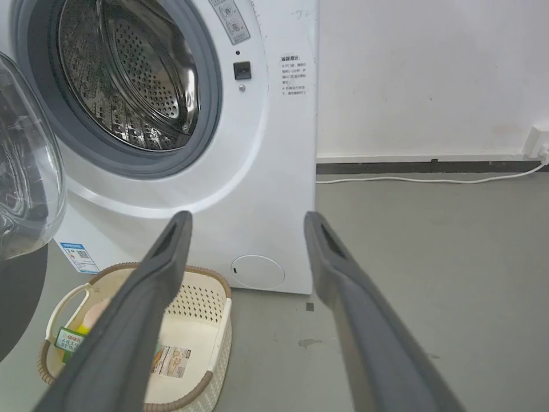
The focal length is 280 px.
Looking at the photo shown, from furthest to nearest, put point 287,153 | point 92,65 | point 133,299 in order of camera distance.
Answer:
point 92,65
point 287,153
point 133,299

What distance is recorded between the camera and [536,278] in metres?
0.652

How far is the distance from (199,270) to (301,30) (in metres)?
0.416

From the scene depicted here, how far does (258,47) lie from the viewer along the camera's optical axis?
34.7cm

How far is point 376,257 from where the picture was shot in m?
0.726

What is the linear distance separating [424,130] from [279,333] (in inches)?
29.15

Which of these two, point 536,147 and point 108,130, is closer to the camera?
point 108,130

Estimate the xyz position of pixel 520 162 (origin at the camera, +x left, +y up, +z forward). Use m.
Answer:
(-0.750, 0.135, 0.926)

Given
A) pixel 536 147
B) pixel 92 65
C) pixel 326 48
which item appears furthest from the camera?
pixel 536 147

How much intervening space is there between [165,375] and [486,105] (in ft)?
3.504

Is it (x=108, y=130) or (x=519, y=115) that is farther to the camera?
(x=519, y=115)

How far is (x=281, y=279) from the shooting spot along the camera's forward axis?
1.945 feet

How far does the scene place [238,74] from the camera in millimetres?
370

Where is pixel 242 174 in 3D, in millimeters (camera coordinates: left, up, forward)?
(53, 51, 448)

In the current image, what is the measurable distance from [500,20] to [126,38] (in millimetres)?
933

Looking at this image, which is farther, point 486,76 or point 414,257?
point 486,76

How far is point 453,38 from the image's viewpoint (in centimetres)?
75.8

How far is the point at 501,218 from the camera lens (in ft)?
2.638

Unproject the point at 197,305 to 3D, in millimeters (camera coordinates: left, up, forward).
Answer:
(164, -210, 574)

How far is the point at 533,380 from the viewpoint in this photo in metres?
0.494

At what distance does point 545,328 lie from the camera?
563mm

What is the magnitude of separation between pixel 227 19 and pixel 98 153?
33.2cm

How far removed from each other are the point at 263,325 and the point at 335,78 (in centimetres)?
70.2
